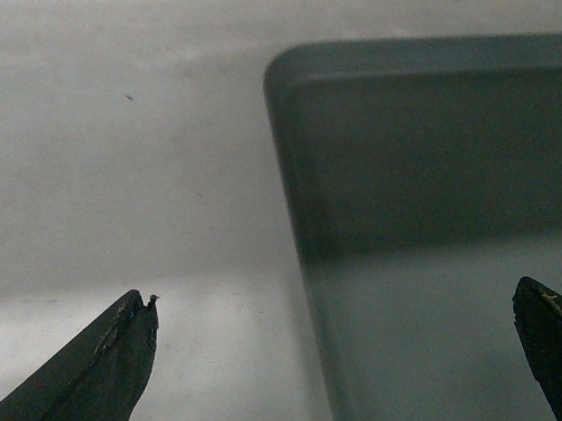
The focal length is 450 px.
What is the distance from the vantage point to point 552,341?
0.086 metres

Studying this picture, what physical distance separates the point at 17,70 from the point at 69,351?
22.3cm

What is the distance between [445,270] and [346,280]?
3.9 centimetres

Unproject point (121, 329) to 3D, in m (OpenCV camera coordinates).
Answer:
(-0.030, 0.022, 0.085)

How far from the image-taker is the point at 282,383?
0.476ft

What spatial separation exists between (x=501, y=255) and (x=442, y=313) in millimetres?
39

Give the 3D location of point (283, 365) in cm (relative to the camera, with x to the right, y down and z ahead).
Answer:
(0.1, 5.1, 14.8)

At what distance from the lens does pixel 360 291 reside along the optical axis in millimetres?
163

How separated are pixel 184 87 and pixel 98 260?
112 millimetres

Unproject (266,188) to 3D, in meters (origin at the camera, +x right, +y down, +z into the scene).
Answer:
(-0.007, -0.010, 0.198)

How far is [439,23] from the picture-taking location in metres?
0.304

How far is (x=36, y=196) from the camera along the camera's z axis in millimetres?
190

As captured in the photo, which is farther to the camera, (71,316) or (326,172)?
(326,172)

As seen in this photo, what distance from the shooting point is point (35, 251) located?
6.84 inches

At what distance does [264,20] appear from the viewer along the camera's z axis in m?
0.290

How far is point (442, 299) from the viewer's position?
0.164m

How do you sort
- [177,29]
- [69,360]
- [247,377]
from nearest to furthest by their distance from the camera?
[69,360] → [247,377] → [177,29]

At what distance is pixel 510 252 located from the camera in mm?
179

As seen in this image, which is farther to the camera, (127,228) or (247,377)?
(127,228)

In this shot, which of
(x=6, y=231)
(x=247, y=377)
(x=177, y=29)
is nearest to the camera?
(x=247, y=377)

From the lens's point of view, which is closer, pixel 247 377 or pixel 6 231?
pixel 247 377

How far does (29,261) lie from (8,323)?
1.00 inches
